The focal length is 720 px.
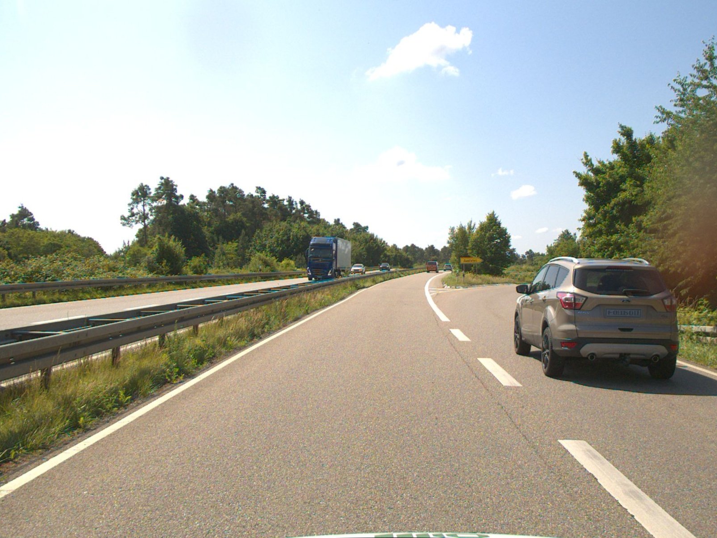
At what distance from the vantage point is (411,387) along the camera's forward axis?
30.7ft

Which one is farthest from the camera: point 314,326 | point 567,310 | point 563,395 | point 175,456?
point 314,326

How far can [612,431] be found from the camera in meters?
6.96

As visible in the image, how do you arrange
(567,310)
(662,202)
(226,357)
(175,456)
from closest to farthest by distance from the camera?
1. (175,456)
2. (567,310)
3. (226,357)
4. (662,202)

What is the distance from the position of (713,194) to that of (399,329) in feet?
37.8

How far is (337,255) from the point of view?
69836mm

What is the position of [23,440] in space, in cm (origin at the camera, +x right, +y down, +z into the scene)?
(-276, 135, 613)

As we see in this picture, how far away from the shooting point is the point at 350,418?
7488 mm

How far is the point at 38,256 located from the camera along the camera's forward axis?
32124 millimetres

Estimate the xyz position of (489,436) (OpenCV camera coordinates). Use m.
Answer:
(1.21, 1.48, 6.65)

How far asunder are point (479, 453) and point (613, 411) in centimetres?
254

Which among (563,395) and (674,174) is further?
(674,174)

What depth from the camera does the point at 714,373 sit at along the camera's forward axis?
421 inches

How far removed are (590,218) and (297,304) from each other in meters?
16.4

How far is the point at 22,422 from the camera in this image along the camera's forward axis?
6.72m

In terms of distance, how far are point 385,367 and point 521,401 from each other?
9.58 feet

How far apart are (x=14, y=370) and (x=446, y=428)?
3966 mm

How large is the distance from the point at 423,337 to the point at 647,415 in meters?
8.62

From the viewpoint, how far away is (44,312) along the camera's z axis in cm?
2283

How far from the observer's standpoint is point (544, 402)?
323 inches

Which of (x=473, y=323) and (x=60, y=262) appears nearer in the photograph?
(x=473, y=323)

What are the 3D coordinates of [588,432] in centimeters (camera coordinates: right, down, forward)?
(219, 149, 681)

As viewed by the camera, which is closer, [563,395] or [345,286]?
[563,395]
